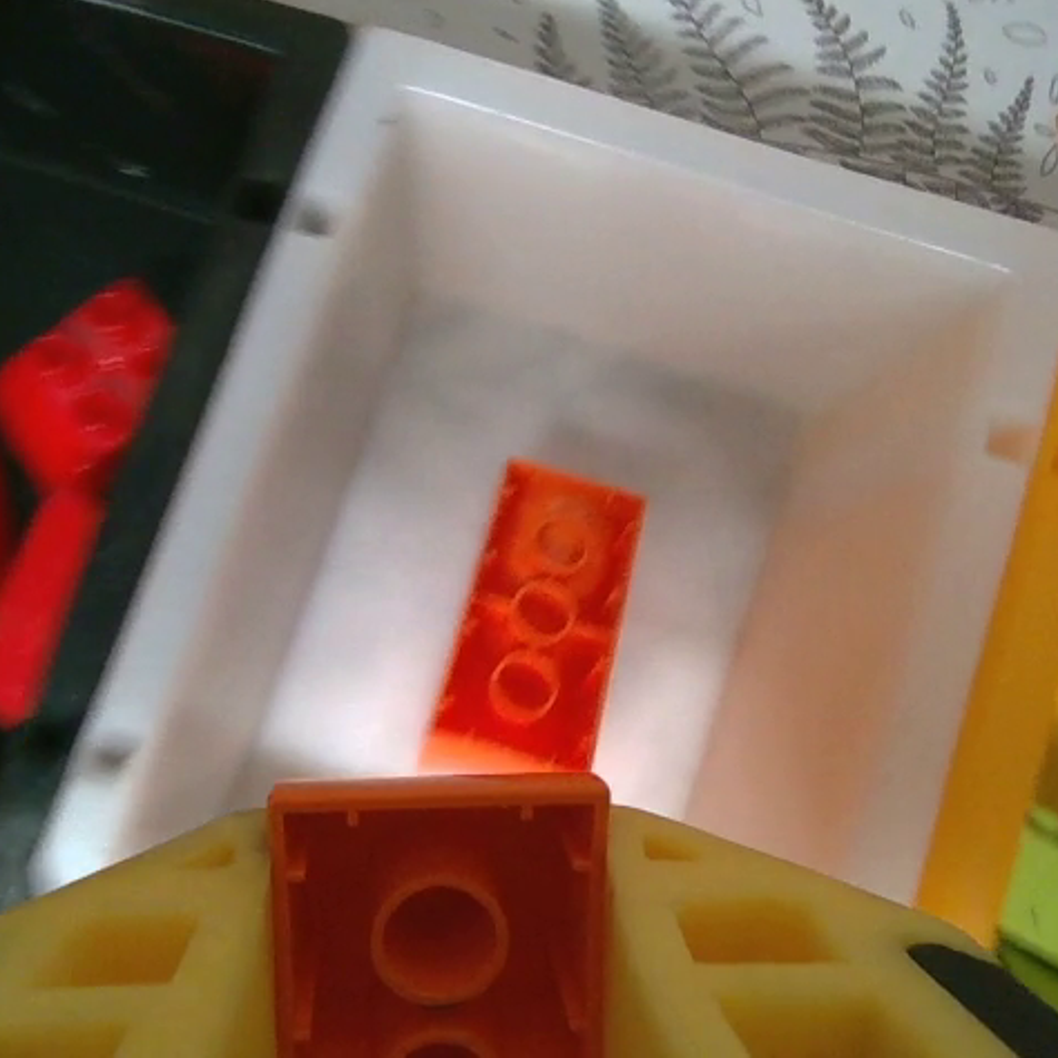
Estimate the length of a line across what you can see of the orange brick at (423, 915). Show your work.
Actual size ≈ 2.9 cm
Opposite edges: (273, 915), (606, 915)
Apparent size = 606 - 273 = 333 px
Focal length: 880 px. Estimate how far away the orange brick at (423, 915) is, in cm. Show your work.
Distance from the camera = focal length * actual size / apparent size = 880 * 2.9 / 333 = 7.7 cm
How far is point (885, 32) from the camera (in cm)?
22.2
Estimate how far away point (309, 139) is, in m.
0.140
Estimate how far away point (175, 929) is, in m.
0.068
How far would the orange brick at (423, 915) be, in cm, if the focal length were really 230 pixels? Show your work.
Distance from the camera = focal length * actual size / apparent size = 230 * 2.9 / 333 = 2.0 cm
